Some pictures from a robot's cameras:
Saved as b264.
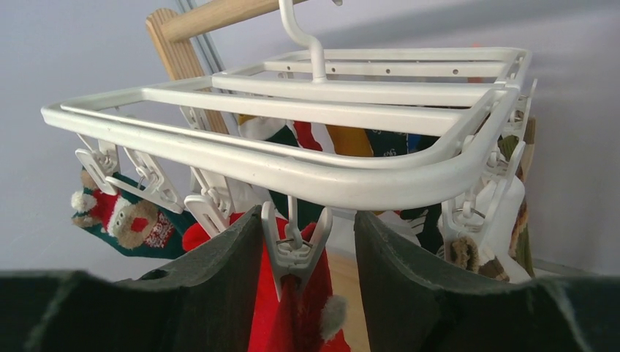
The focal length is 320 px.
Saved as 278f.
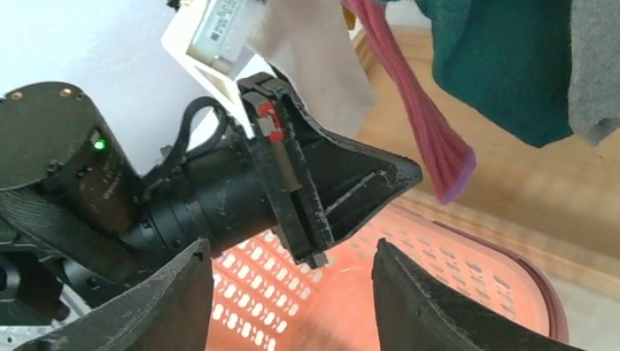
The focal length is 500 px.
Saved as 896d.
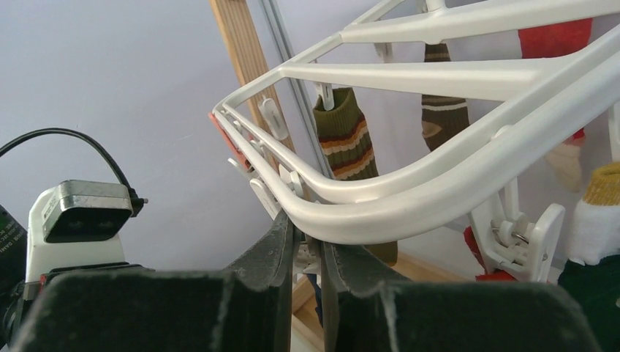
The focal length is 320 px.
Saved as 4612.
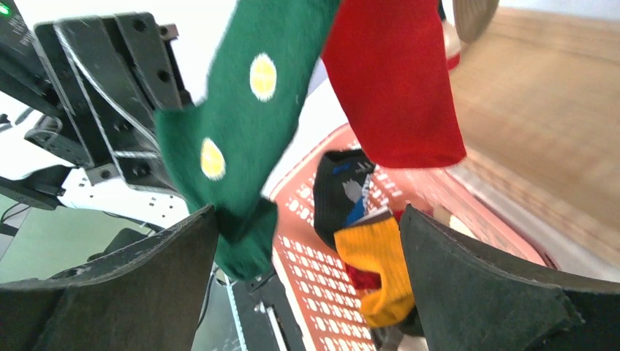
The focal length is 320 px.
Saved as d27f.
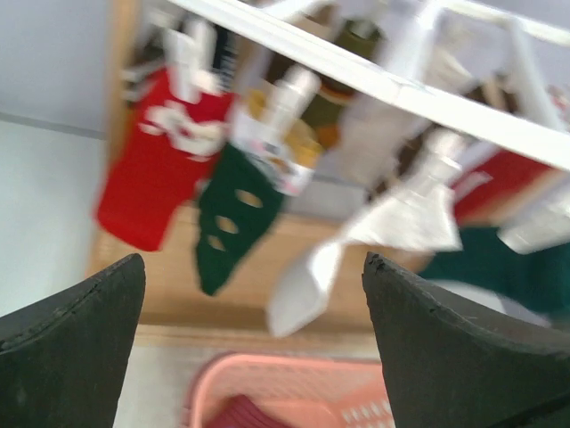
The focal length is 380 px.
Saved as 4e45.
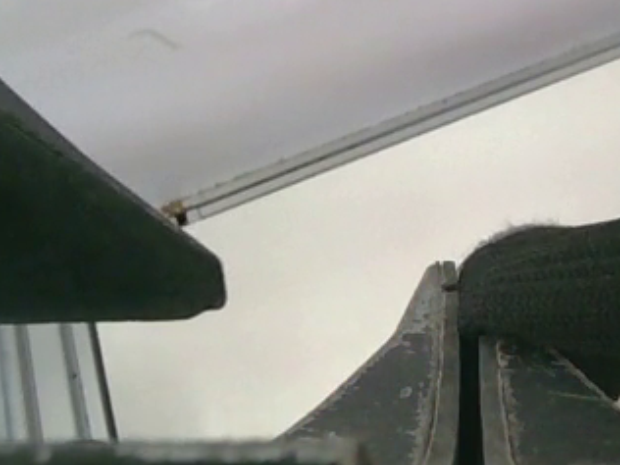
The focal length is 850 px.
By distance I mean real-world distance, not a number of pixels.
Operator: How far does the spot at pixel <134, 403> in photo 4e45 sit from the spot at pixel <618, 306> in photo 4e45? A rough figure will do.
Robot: Around 529 millimetres.
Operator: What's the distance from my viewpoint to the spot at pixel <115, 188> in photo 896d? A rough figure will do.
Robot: About 223 millimetres.
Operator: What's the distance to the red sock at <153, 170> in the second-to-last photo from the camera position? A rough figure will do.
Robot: Around 315 millimetres.
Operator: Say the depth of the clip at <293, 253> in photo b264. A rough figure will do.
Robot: Close to 142 millimetres.
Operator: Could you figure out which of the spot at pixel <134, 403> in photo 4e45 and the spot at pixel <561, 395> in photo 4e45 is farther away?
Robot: That would be the spot at pixel <134, 403> in photo 4e45.
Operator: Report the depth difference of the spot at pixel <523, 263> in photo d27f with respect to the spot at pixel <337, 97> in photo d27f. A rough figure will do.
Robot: I'd say 46 millimetres.
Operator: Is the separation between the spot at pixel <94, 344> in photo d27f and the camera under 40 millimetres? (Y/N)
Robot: N
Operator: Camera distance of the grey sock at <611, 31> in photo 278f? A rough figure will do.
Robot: Estimated at 217 millimetres.
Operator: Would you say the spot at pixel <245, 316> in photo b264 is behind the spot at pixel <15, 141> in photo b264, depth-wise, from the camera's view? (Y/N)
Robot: N
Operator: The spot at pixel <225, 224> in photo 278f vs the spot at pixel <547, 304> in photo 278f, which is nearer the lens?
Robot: Closer: the spot at pixel <225, 224> in photo 278f
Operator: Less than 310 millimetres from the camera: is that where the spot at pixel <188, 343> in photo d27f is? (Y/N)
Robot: N
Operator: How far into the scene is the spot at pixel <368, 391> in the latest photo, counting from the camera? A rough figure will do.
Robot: 92 millimetres from the camera.
